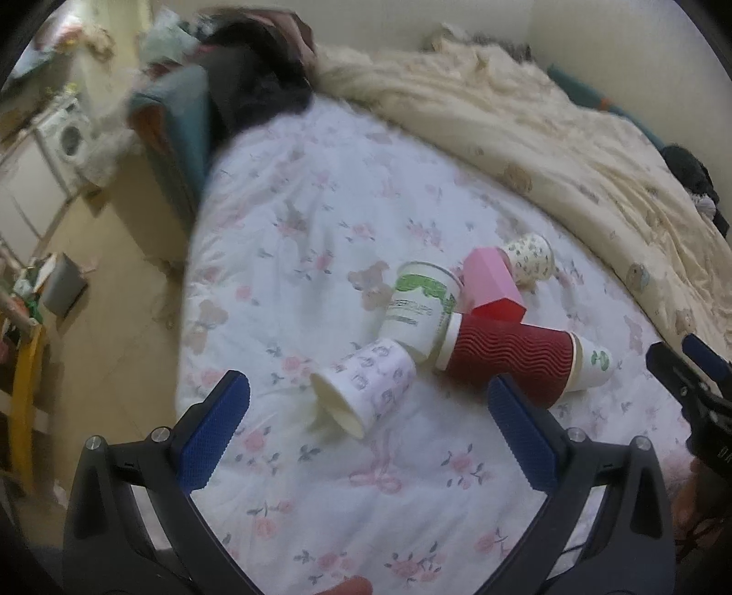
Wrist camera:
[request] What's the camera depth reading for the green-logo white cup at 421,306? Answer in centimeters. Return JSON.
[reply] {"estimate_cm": 25.0}
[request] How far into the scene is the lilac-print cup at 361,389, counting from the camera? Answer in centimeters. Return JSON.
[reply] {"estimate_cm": 19.9}
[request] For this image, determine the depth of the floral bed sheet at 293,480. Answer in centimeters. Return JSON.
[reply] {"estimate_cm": 20.1}
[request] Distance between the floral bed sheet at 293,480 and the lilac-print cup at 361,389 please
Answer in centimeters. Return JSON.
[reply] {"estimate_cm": 11.1}
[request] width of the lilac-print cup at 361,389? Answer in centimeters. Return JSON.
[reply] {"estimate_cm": 5.6}
